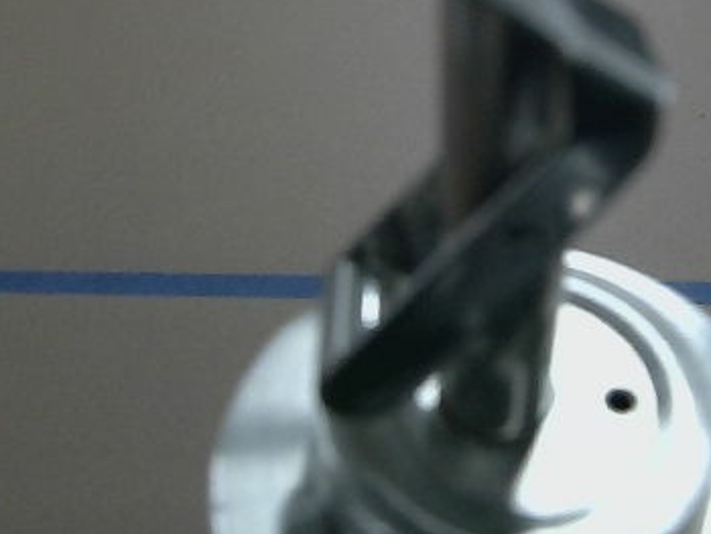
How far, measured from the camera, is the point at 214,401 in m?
0.289

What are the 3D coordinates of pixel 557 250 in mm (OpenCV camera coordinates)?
(31, -2, 140)

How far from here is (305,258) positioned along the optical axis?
1.077 ft

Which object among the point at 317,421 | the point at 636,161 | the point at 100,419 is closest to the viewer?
the point at 636,161

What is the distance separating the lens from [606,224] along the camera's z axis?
335 millimetres

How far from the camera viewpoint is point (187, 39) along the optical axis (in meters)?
0.425

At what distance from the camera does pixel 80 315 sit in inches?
12.38

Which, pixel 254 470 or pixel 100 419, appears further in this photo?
pixel 100 419

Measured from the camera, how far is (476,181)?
0.468 feet

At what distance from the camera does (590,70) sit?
127mm

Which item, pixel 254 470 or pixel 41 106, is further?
pixel 41 106

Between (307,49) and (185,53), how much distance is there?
53 mm

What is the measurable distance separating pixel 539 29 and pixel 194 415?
0.191 metres

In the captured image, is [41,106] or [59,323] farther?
[41,106]

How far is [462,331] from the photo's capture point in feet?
0.484

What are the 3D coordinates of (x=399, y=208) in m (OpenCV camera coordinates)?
(0.008, -0.011, 0.168)

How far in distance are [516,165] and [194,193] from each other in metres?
0.232

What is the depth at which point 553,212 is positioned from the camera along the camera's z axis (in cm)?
13.7

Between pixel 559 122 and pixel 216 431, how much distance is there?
0.585 feet

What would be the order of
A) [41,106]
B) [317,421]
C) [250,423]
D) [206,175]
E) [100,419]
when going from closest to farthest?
[317,421], [250,423], [100,419], [206,175], [41,106]

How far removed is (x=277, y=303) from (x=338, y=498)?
0.157m

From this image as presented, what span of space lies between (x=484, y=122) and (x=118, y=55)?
314 millimetres

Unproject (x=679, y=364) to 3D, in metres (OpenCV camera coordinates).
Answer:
(0.060, 0.018, 0.171)
